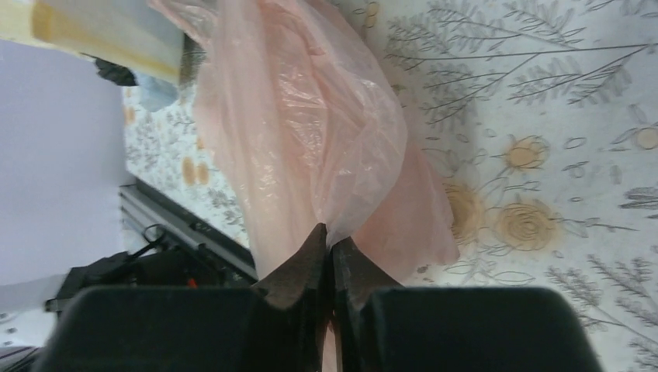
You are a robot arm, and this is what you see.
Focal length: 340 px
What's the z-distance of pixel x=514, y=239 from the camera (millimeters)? I'd say 183mm.
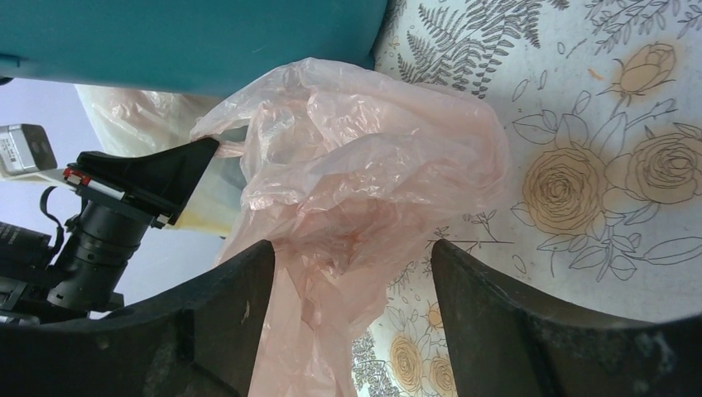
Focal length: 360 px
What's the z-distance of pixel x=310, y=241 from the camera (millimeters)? I'd say 162mm.
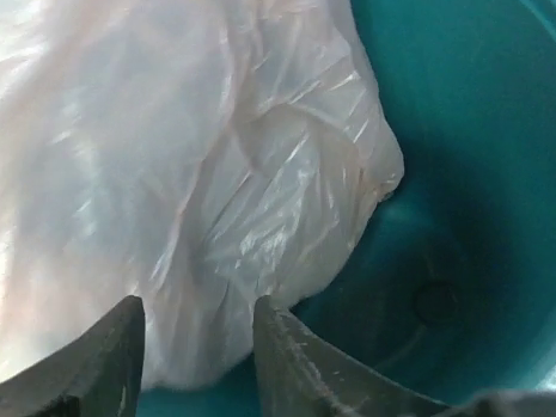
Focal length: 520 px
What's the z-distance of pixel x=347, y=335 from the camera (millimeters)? I'd say 444mm.
